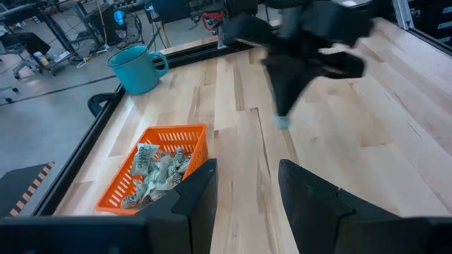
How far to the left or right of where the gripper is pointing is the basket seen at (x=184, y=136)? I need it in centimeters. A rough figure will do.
8 centimetres to the left
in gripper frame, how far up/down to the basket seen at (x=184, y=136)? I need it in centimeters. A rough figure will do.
8 centimetres down
